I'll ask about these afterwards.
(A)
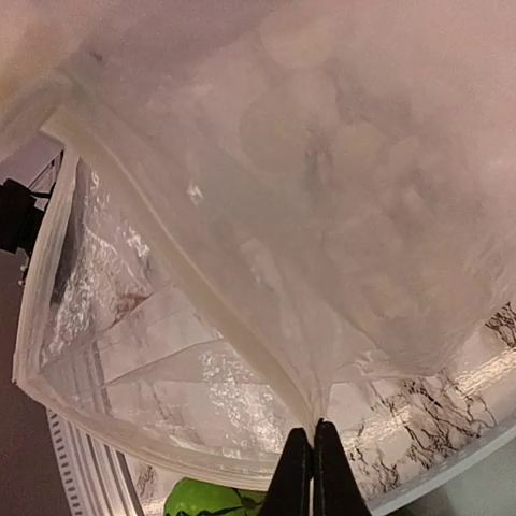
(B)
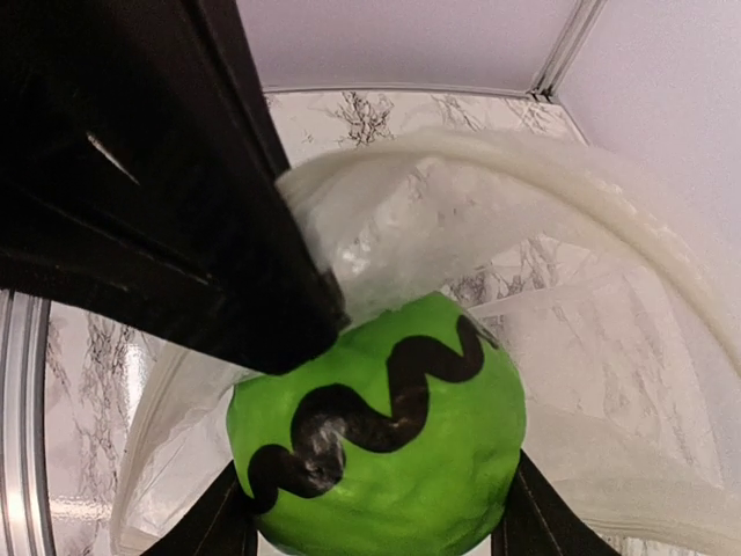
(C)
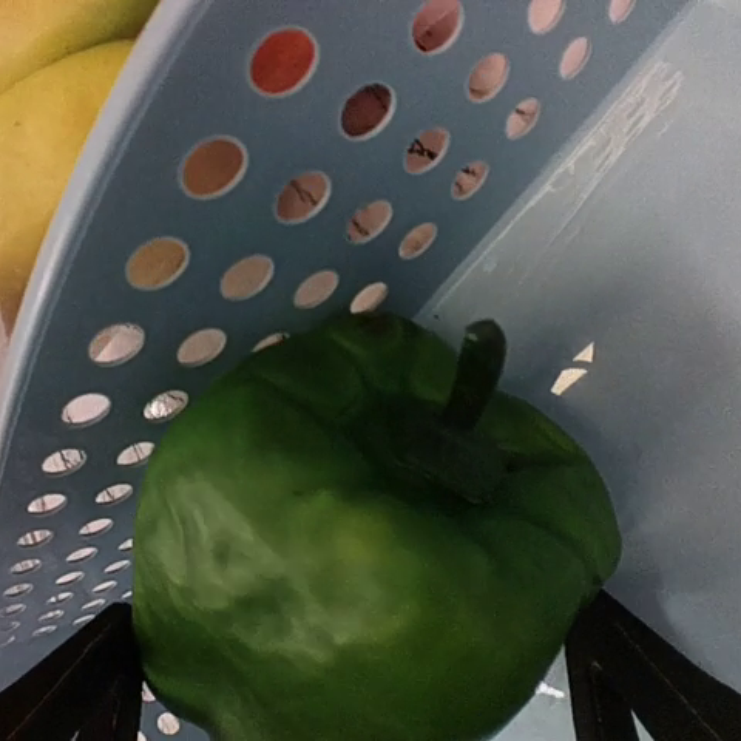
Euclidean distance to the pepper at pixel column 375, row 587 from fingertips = 1.6 inches.
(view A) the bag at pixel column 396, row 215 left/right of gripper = Right.
